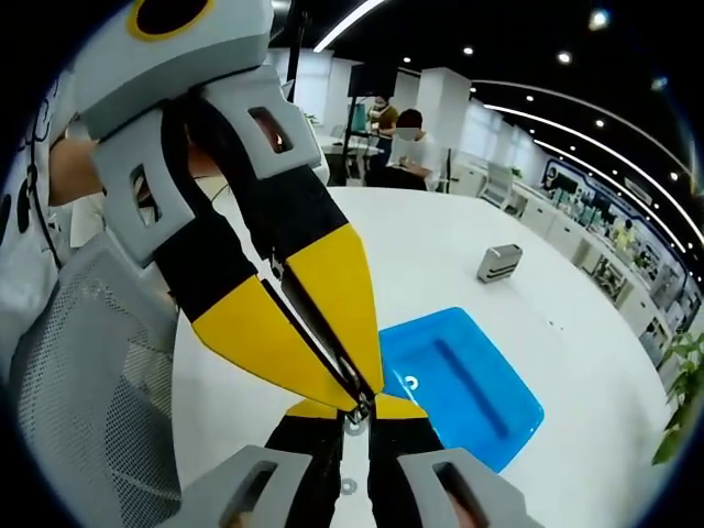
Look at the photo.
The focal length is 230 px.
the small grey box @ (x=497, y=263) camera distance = 371 millimetres
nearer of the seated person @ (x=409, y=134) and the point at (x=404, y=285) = The point at (x=404, y=285)
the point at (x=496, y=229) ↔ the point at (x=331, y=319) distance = 797 millimetres
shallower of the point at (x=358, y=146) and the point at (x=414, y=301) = The point at (x=414, y=301)
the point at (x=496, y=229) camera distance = 668 millimetres
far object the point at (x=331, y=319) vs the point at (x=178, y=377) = The point at (x=178, y=377)
